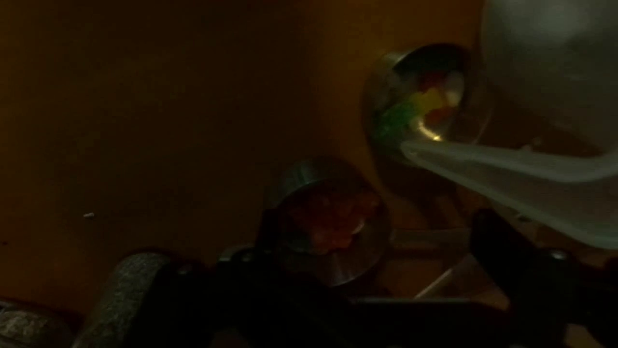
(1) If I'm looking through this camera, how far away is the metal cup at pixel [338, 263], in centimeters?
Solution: 21.0 centimeters.
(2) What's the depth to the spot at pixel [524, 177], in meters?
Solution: 0.133 meters.
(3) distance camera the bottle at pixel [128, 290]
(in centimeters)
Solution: 18.4 centimeters.
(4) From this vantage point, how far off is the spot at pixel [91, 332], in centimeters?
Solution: 16.4 centimeters.
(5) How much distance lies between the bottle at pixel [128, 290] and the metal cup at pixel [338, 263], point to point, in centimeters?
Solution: 11.4 centimeters.
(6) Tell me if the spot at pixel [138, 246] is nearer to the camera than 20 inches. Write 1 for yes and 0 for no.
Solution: 1
